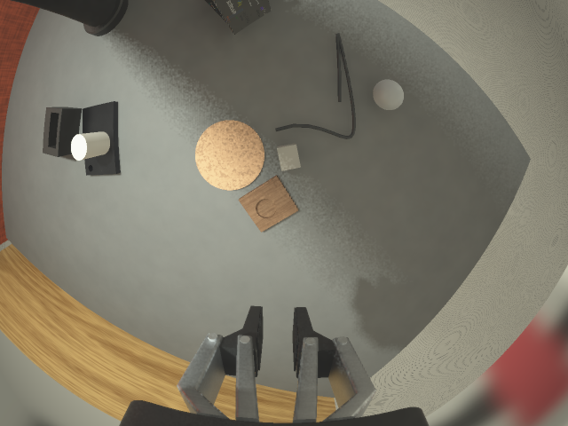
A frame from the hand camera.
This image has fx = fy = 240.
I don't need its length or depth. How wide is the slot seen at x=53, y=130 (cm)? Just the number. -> 2.6
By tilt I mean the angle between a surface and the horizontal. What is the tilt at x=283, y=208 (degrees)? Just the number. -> 0
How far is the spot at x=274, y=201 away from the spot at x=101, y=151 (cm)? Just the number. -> 27.8
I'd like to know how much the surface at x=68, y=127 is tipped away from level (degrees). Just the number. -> 90
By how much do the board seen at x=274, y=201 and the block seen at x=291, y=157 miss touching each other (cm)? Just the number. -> 1.2
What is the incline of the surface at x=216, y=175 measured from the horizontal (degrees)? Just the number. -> 0
